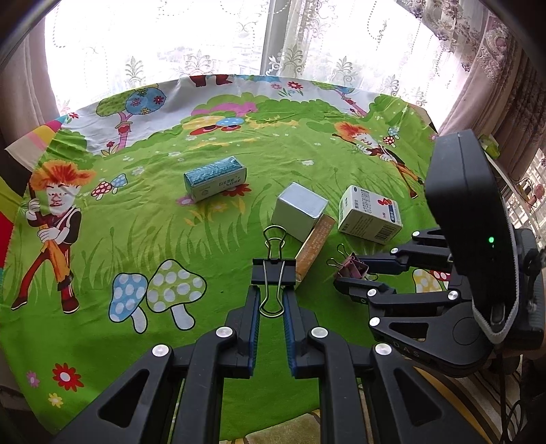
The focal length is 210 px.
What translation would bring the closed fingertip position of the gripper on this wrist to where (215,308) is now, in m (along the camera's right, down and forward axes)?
(-0.045, 0.027, 0.038)

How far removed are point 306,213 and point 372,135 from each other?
392mm

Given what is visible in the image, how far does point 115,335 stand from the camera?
135mm

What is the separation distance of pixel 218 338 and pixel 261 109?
1.532 ft

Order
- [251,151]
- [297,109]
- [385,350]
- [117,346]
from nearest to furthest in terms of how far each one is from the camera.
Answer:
[385,350]
[117,346]
[251,151]
[297,109]

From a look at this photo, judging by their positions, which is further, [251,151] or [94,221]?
[251,151]

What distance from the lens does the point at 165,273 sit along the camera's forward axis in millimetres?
180

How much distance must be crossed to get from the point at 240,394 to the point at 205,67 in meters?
0.632

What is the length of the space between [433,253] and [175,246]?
0.231m

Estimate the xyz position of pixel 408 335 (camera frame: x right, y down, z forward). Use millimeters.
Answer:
(83, 59, 95)

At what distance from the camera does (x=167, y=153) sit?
0.942 ft

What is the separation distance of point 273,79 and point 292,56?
0.309 ft

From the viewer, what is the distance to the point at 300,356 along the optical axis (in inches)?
2.73

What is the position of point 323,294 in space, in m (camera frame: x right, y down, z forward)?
(0.051, 0.055, 0.189)

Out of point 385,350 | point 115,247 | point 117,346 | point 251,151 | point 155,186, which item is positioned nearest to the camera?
point 385,350

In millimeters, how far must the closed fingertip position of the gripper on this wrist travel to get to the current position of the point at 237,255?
80

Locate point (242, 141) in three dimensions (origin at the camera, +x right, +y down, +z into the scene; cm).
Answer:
(-4.4, -15.7, 32.4)

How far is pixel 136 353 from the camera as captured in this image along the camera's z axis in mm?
131

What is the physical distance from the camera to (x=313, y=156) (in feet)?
1.049

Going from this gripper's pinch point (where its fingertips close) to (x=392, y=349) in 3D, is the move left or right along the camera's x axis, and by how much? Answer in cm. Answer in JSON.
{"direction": "right", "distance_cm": 4.7}

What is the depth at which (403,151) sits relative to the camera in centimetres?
39.8

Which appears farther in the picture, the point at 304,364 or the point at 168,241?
the point at 168,241

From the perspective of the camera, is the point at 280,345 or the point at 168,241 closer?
the point at 280,345

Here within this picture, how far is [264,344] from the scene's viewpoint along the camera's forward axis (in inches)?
6.17

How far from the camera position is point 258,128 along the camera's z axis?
1.178ft

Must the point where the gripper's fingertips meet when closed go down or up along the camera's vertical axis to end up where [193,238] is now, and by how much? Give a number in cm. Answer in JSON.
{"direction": "up", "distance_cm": 3.2}

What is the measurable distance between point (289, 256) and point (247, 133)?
251mm
